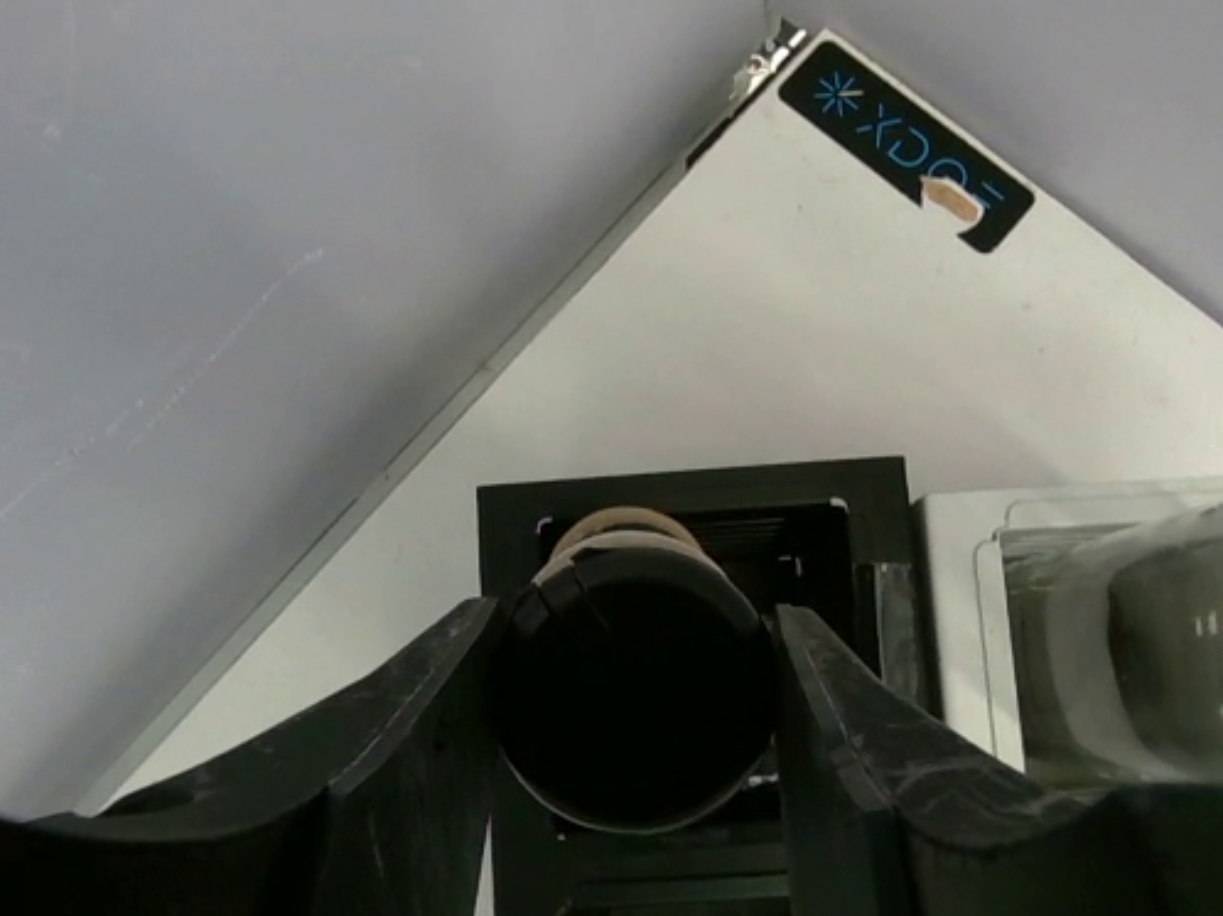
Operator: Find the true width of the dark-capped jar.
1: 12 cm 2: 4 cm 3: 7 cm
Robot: 2: 4 cm
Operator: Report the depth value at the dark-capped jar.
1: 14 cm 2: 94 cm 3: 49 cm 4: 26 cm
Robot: 1: 14 cm
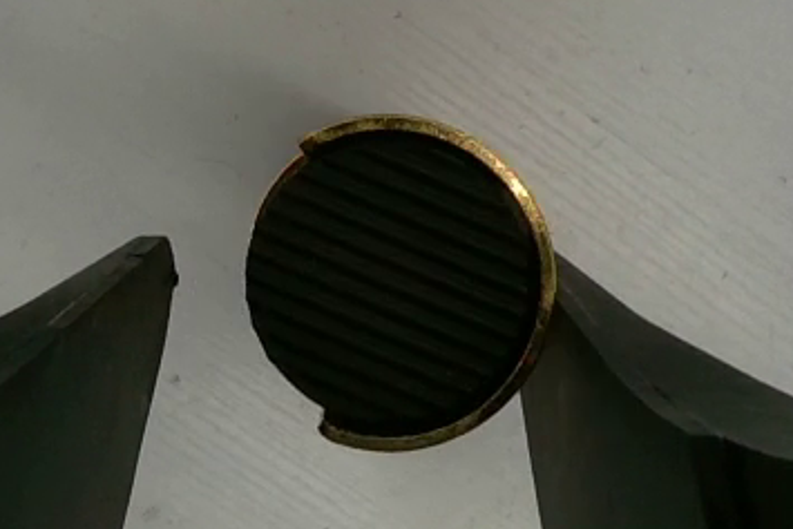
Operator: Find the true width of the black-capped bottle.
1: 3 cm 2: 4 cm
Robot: 2: 4 cm
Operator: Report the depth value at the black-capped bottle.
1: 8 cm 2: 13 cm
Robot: 2: 13 cm
